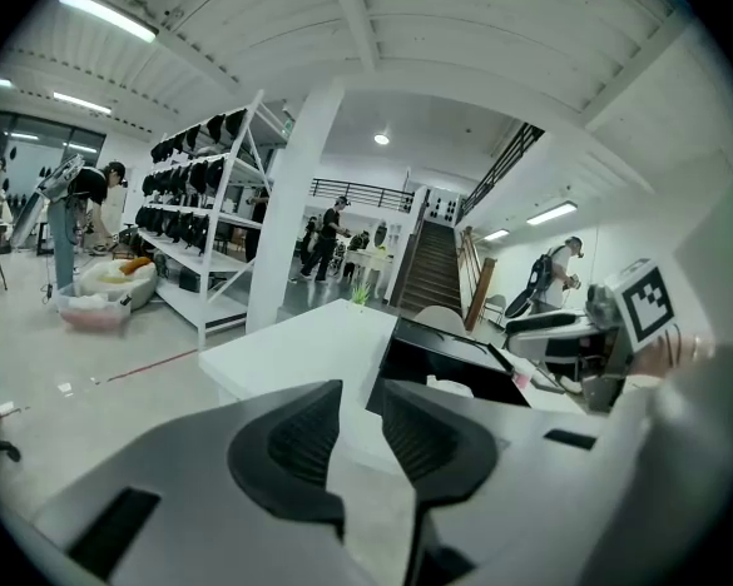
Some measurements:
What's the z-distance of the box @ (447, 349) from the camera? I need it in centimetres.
Approx. 33.8cm.
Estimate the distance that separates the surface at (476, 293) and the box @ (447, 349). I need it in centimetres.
Approx. 311.1cm.
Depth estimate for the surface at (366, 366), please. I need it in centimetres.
Approx. 35.1cm.
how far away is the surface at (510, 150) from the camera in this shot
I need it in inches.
Approx. 106.0in.
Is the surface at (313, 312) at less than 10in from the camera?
No.
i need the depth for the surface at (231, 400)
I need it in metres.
Approx. 0.246m.
